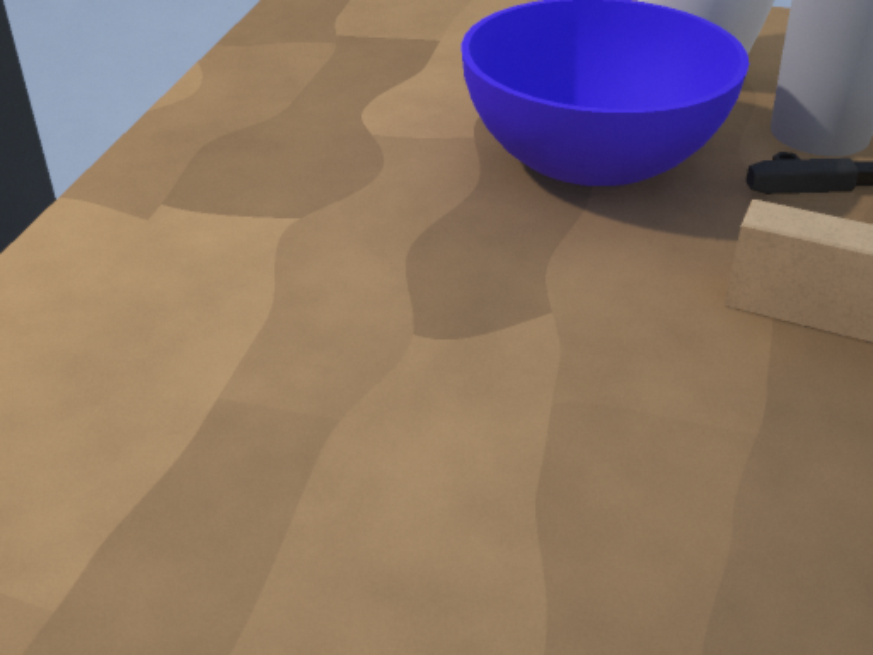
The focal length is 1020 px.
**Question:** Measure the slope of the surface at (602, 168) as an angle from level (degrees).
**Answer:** 57

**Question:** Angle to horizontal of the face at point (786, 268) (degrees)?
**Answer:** 90

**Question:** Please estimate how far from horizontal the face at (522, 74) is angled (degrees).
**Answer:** 60

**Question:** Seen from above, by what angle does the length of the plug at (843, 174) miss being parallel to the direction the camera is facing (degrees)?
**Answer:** 87

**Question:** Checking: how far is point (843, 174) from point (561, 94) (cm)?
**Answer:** 12.2

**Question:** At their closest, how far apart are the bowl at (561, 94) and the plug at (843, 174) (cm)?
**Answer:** 2.0

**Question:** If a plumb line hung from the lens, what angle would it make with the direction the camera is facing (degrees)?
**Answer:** 52

